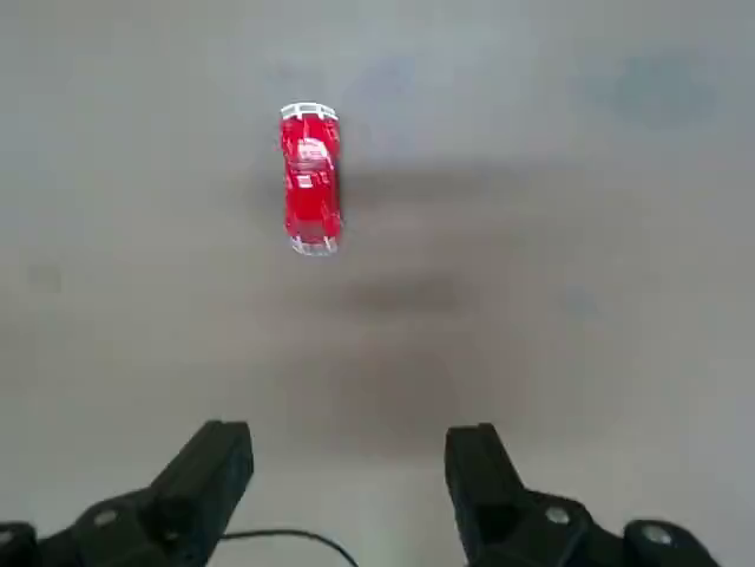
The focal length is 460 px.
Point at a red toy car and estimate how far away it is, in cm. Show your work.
Pixel: (310, 141)
Endpoints: (308, 103), (312, 254)
Size in pixels = √((312 - 308)² + (254 - 103)²) = 151 px
Physical size ≈ 12.4 cm
Depth = focal length × physical size / size in pixels = 460 × 12.4 / 151 = 37.8 cm
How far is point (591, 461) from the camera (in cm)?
48.2
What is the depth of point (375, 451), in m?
0.481
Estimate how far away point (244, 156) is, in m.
0.377
